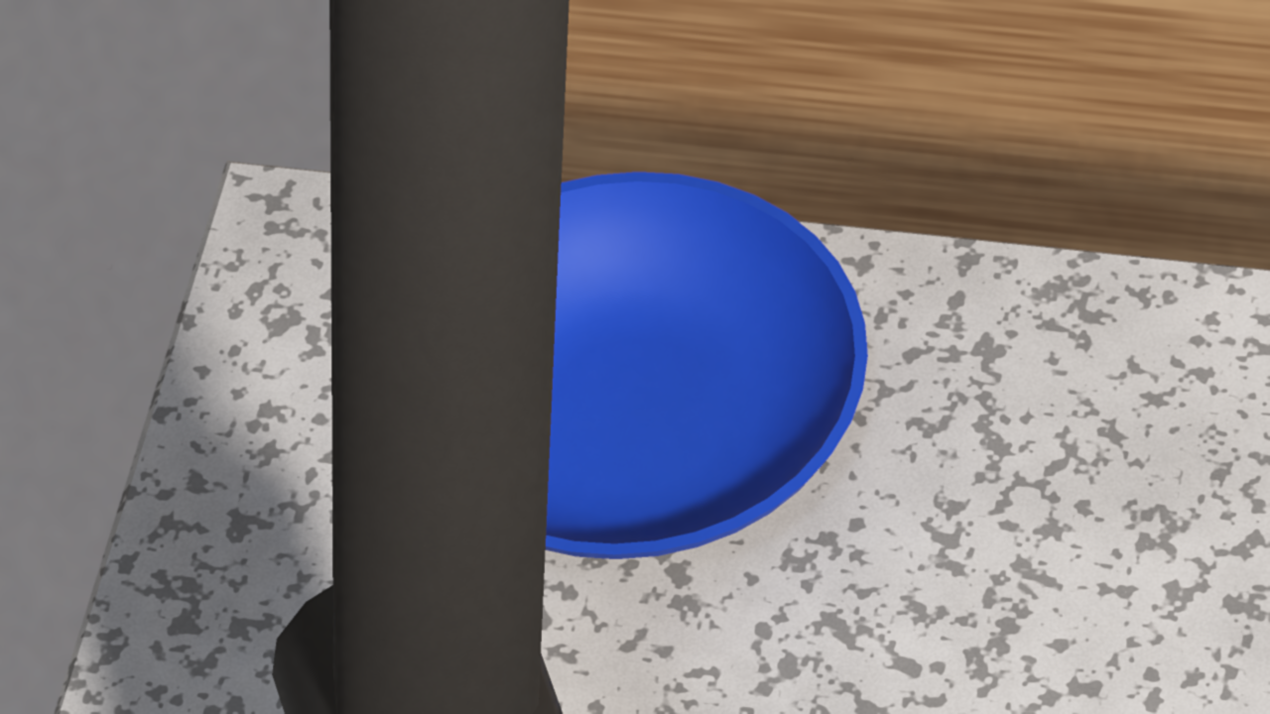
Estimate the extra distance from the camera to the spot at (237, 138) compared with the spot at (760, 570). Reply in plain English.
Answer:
Estimated 3.5 ft.
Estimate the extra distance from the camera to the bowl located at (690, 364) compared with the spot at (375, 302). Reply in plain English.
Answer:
Estimated 1.2 ft.
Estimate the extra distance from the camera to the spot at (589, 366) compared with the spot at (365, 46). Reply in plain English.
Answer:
Estimated 1.3 ft.
